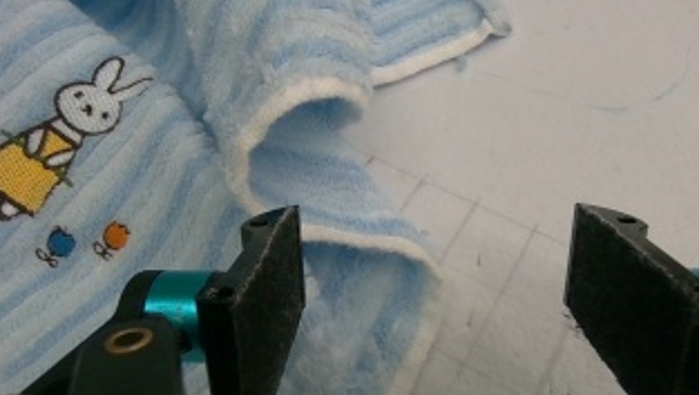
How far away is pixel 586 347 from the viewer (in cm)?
12.2

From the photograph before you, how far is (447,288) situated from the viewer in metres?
0.136

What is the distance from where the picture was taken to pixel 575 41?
19.5cm

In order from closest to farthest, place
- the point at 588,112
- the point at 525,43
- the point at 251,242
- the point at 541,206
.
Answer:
the point at 251,242 < the point at 541,206 < the point at 588,112 < the point at 525,43

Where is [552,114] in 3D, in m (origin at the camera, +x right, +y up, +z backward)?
(0.074, 0.030, -0.172)

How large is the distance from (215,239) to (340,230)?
0.032 meters

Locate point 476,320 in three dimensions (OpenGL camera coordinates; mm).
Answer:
(35, -34, -129)

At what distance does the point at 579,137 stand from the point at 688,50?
71mm

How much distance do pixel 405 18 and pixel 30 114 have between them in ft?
0.472

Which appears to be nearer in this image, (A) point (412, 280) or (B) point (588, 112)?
(A) point (412, 280)

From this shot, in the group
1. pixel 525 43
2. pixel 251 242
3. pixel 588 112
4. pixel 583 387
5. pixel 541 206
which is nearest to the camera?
pixel 251 242

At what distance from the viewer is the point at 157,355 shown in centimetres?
6.2

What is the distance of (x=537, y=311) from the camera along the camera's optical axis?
0.129 m

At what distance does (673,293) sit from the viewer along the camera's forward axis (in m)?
0.065

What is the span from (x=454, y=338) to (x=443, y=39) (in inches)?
5.02

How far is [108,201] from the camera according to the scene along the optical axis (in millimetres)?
145

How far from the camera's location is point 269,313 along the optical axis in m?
0.079

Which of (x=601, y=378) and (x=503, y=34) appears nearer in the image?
(x=601, y=378)

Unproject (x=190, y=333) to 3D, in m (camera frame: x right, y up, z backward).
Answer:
(-0.024, -0.021, -0.074)

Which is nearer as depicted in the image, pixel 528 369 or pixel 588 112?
pixel 528 369

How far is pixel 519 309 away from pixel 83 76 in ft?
0.511

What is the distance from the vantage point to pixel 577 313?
0.294ft

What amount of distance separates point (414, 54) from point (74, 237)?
13.6 cm
